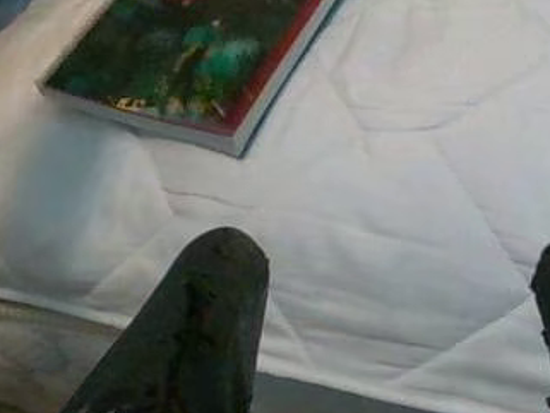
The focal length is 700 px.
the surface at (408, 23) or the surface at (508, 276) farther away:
the surface at (408, 23)
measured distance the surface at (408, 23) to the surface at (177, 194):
6.5 inches
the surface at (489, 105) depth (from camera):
13.5 inches
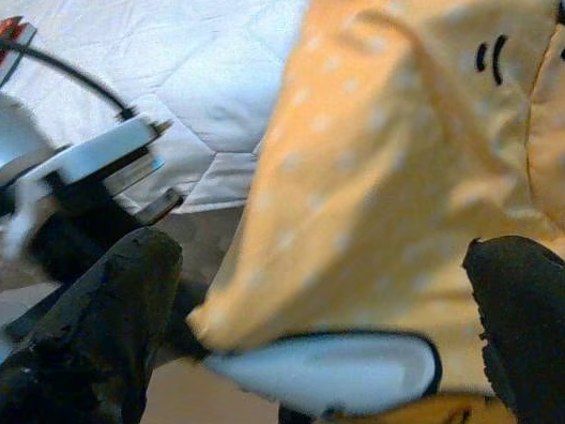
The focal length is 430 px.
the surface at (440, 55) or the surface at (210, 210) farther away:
the surface at (210, 210)
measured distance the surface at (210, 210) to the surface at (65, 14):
15.6 inches
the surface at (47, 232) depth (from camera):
8.1 inches
